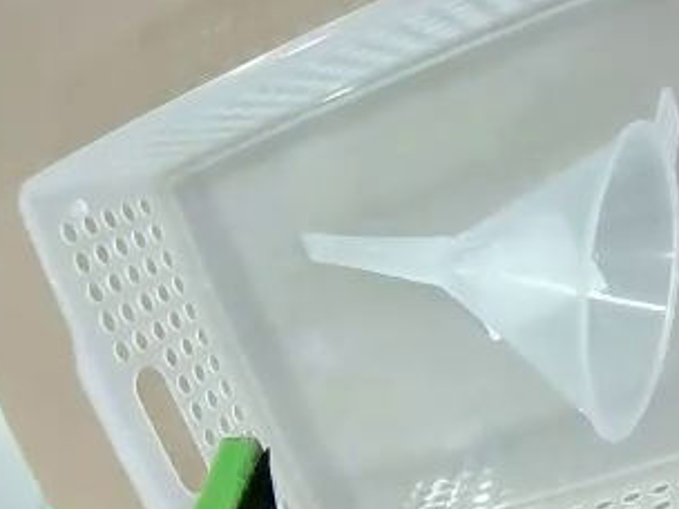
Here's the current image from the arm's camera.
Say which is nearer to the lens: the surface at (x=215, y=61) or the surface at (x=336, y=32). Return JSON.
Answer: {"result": "surface at (x=336, y=32)"}
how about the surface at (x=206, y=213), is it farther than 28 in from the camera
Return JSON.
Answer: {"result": false}
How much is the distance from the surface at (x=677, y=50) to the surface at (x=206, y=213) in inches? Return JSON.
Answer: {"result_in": 8.0}
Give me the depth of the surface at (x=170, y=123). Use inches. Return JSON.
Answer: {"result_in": 10.4}
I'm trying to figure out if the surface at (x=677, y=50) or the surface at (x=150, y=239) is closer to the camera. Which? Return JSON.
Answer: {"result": "surface at (x=677, y=50)"}
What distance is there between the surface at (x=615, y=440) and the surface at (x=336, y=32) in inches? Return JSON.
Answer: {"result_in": 7.8}
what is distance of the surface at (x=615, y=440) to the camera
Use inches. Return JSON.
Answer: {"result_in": 12.3}
